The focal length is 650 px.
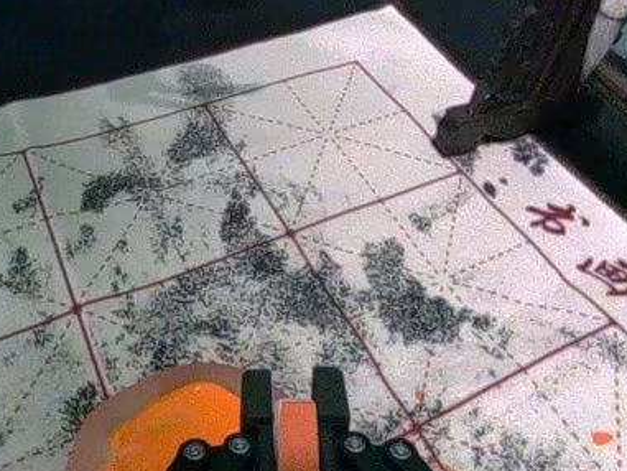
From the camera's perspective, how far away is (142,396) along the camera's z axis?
0.228m

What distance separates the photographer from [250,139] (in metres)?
0.334

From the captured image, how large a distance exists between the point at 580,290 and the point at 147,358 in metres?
0.185

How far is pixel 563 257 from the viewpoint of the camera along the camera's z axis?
11.91 inches

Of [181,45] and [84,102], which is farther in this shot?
[181,45]

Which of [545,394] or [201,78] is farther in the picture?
[201,78]

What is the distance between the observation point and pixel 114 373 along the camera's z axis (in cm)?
24.6

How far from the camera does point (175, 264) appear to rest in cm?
28.0

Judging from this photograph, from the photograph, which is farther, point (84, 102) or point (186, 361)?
point (84, 102)

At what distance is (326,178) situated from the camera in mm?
320

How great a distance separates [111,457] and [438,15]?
1.095ft

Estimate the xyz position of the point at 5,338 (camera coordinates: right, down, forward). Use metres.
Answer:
(-0.122, 0.041, 0.250)

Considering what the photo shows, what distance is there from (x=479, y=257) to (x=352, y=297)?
0.207ft

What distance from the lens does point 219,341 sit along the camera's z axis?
0.260 metres

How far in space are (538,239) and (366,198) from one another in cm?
8.1

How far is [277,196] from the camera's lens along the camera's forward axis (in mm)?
310

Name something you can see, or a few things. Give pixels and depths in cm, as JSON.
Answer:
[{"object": "small block", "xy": [300, 450], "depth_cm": 14.4}]

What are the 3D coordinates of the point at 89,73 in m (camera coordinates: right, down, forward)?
(-0.127, -0.092, 0.352)
